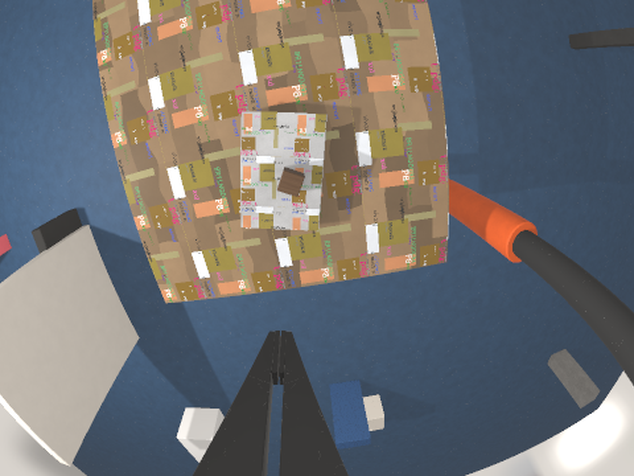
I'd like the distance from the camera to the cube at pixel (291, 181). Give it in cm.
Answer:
Around 40.5 cm.
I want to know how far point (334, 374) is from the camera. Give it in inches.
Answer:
72.4 in.
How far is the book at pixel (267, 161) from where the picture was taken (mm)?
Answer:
The depth is 422 mm.
